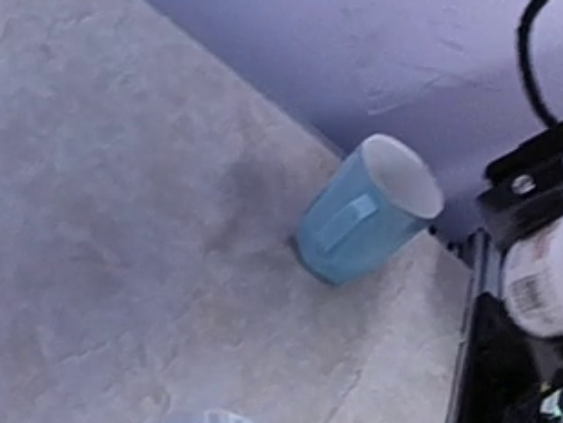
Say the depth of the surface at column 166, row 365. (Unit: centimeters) 40.4cm.
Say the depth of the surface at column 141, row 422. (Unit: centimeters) 36.8cm.
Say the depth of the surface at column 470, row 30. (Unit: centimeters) 65.5cm.
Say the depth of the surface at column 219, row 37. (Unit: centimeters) 74.7cm.
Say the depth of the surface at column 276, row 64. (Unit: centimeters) 74.5cm.
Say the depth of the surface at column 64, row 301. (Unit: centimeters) 38.6cm.
